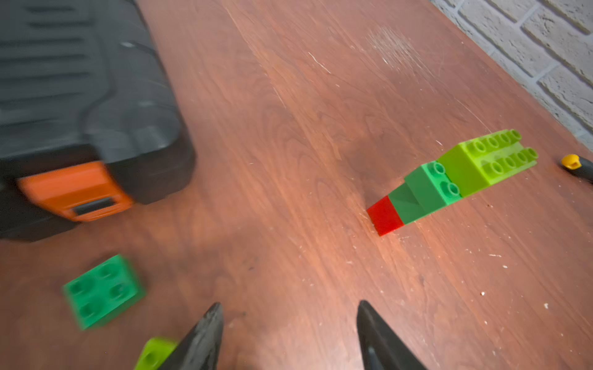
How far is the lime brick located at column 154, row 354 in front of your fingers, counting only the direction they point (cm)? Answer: 1.3 cm.
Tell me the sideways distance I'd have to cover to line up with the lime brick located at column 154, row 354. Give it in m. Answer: 0.090 m to the left.
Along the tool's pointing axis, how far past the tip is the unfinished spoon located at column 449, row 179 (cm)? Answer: 7.7 cm.
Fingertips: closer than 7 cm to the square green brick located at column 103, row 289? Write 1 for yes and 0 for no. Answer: 0
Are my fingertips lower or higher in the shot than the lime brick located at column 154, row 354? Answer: Higher.
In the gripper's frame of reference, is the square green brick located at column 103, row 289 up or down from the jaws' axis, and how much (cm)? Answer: 3.3 cm down.
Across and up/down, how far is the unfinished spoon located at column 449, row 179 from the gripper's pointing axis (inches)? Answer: 4.6 in to the right and 1.0 in up.
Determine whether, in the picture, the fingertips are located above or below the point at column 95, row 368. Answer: Above.
